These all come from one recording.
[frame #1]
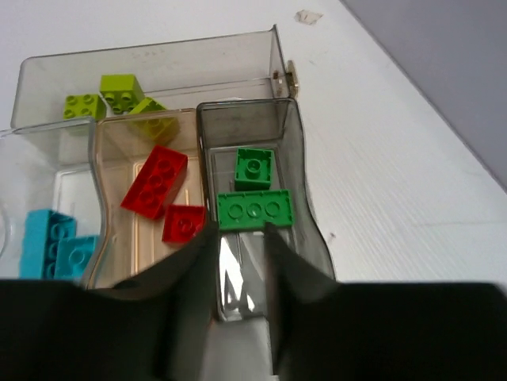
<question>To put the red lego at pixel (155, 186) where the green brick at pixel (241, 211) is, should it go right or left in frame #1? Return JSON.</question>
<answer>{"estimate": "right"}</answer>
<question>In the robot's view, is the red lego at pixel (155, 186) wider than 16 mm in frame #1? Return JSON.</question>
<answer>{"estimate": true}</answer>
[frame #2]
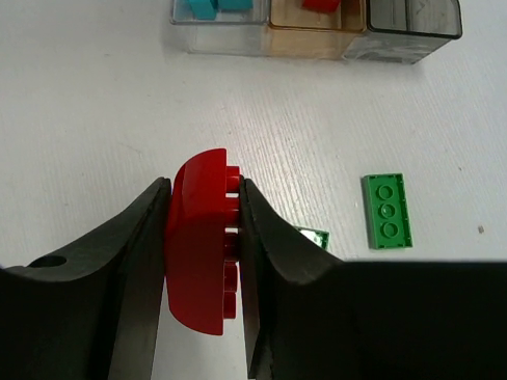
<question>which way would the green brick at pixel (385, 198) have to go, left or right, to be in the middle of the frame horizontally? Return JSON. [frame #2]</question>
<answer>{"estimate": "left"}</answer>
